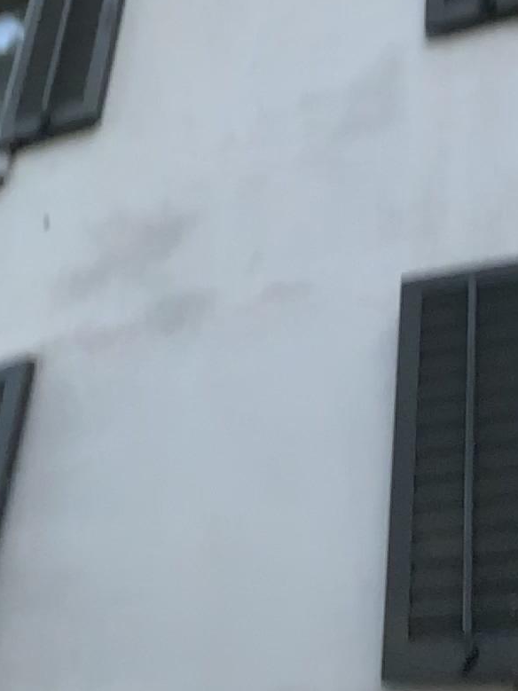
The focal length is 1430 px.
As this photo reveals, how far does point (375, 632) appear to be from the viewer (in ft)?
14.3

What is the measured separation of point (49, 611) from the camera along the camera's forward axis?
5.17 metres

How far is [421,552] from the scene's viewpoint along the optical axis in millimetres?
4323

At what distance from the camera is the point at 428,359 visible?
464 cm

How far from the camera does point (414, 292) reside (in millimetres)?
4801
